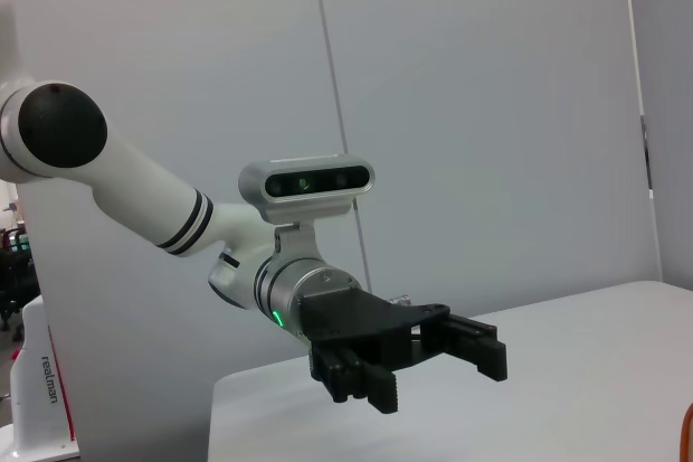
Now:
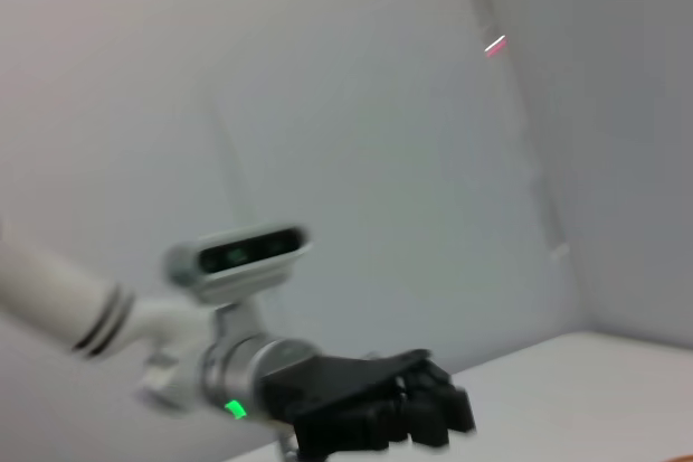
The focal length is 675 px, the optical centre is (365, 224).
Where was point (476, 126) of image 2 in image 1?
[577, 59]
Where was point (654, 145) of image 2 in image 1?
out of view
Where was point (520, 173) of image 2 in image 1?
[616, 112]
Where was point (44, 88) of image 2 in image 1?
out of view
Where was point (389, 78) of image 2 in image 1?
[493, 1]
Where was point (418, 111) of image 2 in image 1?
[519, 37]
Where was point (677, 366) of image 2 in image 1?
out of view
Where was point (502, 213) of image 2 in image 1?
[591, 150]
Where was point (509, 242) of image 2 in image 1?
[594, 180]
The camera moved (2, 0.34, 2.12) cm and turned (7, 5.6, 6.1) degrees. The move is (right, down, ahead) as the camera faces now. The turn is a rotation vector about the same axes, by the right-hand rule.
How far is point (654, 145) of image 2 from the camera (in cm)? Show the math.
Match in image 1: out of view, so can't triangulate
Depth ≈ 73.2 cm
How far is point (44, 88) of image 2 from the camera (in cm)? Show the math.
Match in image 1: out of view, so can't triangulate
Depth ≈ 76.4 cm
